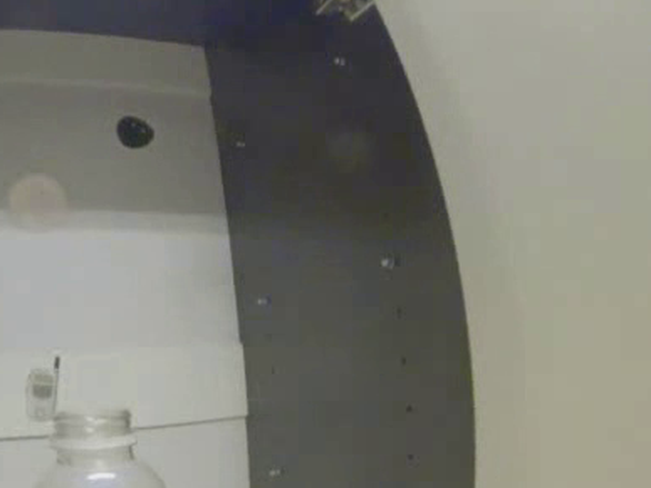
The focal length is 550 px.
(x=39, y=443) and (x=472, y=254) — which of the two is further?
(x=39, y=443)

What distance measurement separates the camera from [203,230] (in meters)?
0.52

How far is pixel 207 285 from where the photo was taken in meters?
0.50

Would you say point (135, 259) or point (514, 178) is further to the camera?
point (135, 259)

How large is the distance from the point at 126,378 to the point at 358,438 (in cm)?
21.5

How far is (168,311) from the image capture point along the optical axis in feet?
1.54

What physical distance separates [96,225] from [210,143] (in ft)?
0.55

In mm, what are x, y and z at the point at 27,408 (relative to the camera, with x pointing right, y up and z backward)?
(-237, -152, -365)

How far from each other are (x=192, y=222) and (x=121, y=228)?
7.3cm

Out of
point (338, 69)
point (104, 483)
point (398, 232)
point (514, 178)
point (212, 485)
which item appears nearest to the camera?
point (104, 483)

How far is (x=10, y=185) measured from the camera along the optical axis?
0.41 m

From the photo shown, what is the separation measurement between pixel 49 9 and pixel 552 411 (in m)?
0.55

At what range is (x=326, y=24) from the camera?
1.258ft

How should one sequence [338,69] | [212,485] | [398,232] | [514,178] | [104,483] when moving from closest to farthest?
[104,483] → [514,178] → [398,232] → [338,69] → [212,485]

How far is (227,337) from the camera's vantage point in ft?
1.62

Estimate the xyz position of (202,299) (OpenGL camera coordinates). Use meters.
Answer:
(-0.116, -0.059, -0.493)

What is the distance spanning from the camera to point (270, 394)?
1.468 ft

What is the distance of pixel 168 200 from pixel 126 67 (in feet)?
0.59

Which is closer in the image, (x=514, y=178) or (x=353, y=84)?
(x=514, y=178)

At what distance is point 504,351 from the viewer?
0.827 feet

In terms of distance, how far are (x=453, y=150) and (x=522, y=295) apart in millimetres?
93

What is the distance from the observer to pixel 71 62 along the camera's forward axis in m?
0.49

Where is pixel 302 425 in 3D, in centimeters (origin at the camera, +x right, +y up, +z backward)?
(-1.2, -16.0, -40.1)
